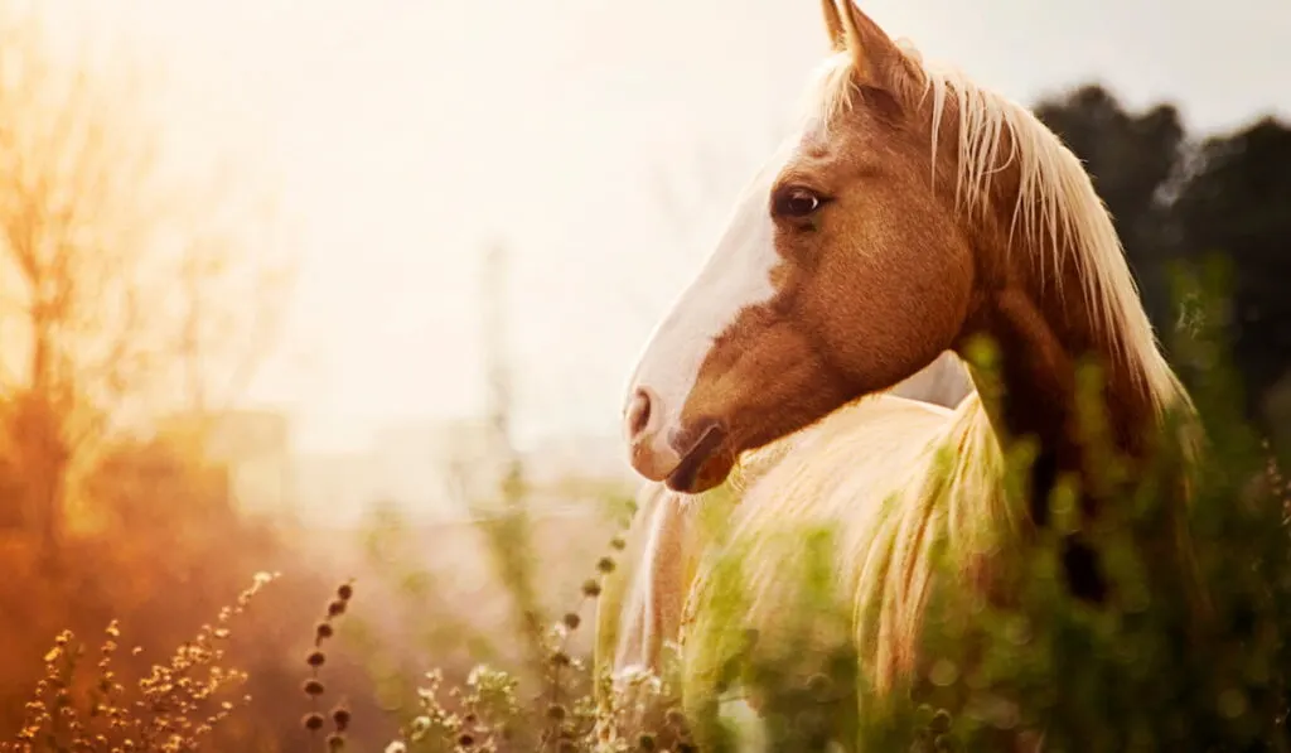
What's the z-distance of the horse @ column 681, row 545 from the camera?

3.08 meters.

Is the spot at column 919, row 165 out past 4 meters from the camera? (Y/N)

N.

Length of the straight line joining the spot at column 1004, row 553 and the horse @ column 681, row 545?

1.04 meters.

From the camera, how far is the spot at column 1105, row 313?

2.17 meters.

